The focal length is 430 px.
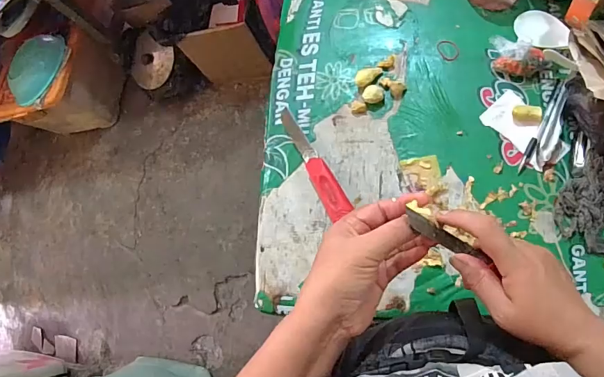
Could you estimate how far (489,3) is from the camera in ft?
1.88

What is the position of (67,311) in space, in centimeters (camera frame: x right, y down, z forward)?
(-108.0, 48.4, 166.5)

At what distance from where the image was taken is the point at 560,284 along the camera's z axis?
0.30 m

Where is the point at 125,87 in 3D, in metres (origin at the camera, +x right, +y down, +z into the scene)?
(-0.769, -0.453, 1.712)

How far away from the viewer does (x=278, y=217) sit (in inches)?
23.22

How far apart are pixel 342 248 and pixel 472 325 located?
0.15 metres

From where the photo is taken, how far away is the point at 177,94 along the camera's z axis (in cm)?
164.2

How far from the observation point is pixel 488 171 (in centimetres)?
52.7

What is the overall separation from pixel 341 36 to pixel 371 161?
209 mm

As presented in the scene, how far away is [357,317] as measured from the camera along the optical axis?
1.131 feet

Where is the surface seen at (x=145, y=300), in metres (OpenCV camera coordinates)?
(-0.618, 0.403, 1.545)

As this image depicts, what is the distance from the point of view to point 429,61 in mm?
583

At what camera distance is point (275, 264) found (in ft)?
1.90

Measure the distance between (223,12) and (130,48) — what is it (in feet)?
1.69

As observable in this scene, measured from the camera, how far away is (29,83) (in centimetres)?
132.0
